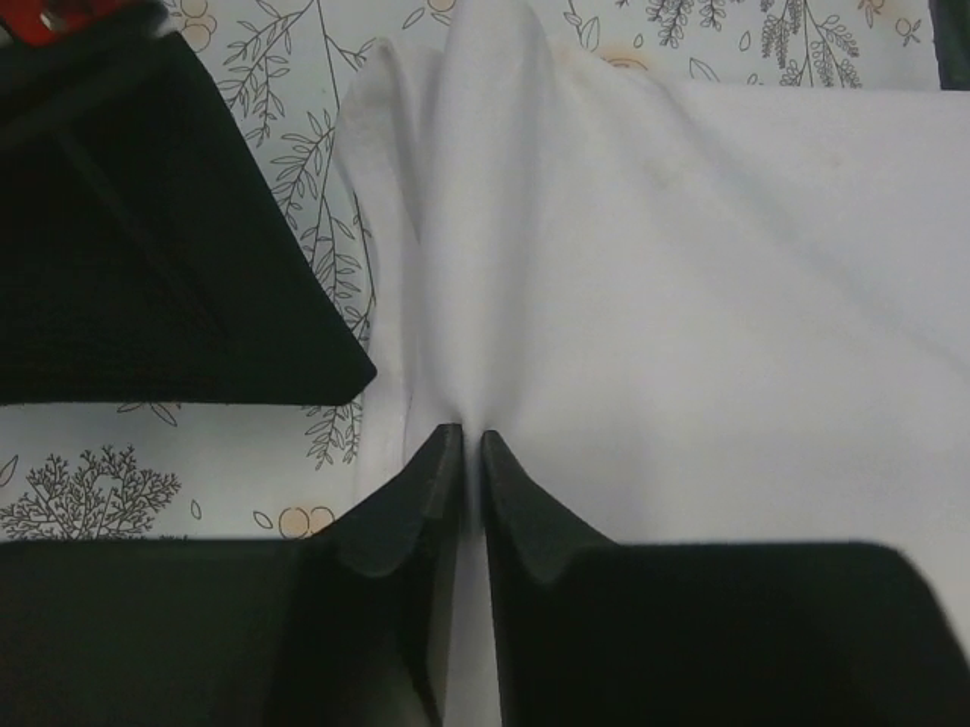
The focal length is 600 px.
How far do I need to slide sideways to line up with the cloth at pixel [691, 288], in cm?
right by 6.6 centimeters
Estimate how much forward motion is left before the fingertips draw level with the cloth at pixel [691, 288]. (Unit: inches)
1.9 inches
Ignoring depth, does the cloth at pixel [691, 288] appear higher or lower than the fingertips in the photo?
higher
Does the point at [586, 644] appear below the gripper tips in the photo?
yes
